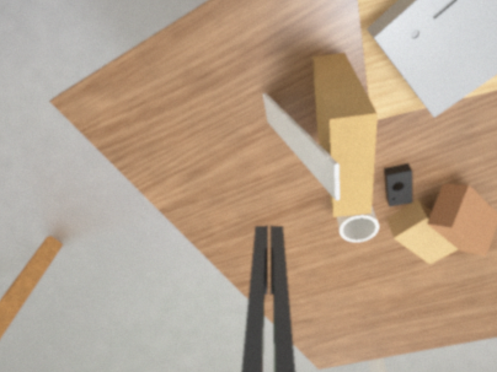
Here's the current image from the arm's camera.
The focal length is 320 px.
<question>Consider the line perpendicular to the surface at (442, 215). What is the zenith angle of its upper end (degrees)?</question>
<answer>90°.</answer>
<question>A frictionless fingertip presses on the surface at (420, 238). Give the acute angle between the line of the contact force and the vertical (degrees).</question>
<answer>0°.</answer>
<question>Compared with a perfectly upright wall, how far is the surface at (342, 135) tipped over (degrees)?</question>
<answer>90°.</answer>
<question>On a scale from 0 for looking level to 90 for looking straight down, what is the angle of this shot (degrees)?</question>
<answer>51°.</answer>
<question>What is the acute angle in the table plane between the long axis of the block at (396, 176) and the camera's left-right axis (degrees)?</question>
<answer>72°.</answer>
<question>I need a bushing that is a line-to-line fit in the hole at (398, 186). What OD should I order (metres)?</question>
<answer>0.020 m.</answer>
